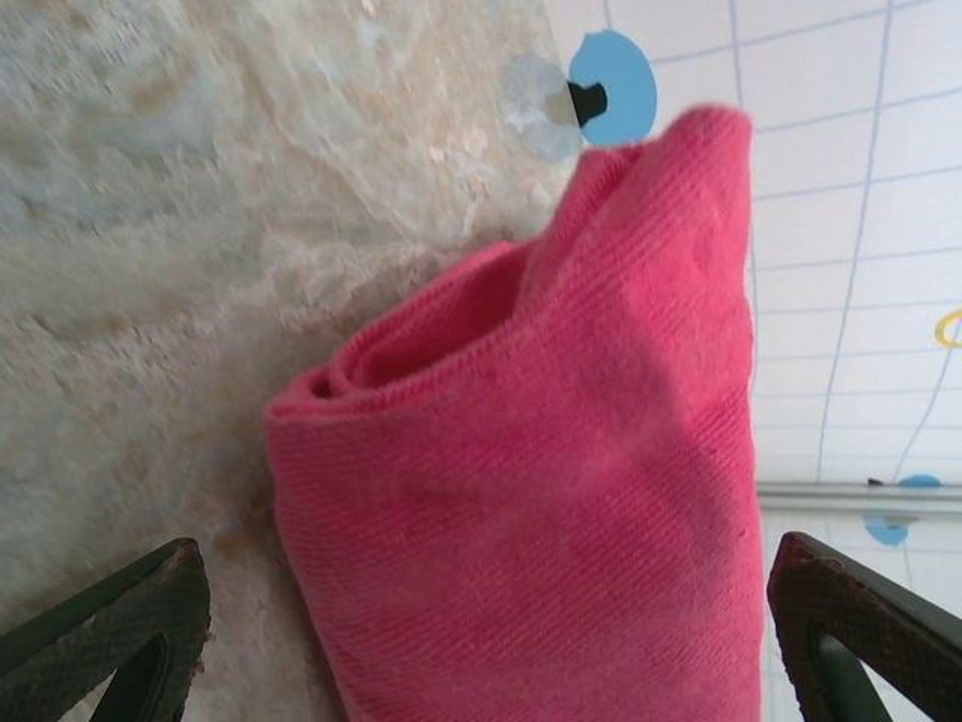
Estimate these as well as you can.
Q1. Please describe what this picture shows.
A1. A folded piece of ribbed, pinkish-red fabric lies between two dark gripper fingers, with a mottled stone-like surface on one side and a white grid-patterned surface with blue spots on the other.

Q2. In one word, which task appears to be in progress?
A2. Folding

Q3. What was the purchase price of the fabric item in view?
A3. The photo cannot show that.

